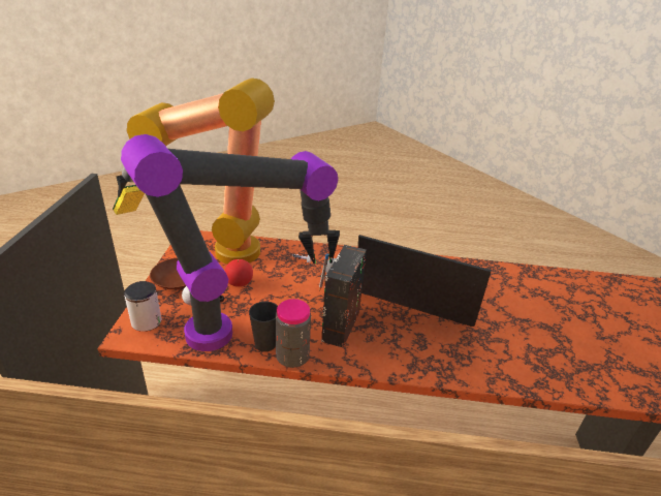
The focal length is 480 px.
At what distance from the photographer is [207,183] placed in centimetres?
98.6

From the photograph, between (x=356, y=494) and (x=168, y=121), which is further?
(x=168, y=121)

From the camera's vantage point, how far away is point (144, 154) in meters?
0.871

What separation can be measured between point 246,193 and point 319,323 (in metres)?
0.423

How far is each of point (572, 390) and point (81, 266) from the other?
1.443 m

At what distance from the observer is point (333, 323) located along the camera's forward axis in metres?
1.186

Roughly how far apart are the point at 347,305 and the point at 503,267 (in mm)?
665

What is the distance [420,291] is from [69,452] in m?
0.868

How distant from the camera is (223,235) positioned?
4.723 feet

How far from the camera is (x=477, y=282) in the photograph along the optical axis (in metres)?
1.198

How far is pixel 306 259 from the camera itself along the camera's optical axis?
1.514m

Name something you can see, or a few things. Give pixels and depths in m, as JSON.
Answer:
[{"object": "laptop", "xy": [423, 280], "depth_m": 1.268}, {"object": "cup", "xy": [263, 329], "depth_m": 1.139}, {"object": "jar", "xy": [292, 333], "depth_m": 1.087}, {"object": "can", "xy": [143, 306], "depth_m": 1.182}]

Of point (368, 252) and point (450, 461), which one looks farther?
point (368, 252)

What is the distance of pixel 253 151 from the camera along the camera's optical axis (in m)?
1.310

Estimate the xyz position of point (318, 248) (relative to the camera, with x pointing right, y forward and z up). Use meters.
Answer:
(-0.039, 1.586, -0.002)

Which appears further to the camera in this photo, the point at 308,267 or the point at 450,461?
the point at 308,267

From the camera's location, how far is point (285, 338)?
43.29 inches

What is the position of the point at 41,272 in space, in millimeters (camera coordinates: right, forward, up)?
(-801, 1346, -67)
